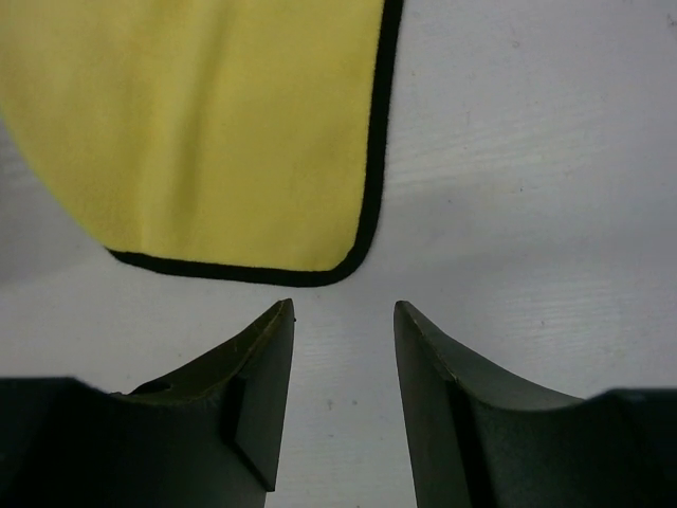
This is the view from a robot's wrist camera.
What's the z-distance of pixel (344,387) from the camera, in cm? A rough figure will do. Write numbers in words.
Twenty-four centimetres
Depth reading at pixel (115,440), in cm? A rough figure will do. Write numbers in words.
Four centimetres
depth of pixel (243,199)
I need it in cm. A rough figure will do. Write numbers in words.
Twenty-four centimetres
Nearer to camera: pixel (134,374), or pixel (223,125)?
Pixel (223,125)
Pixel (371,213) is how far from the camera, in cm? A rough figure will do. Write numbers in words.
Twenty-two centimetres
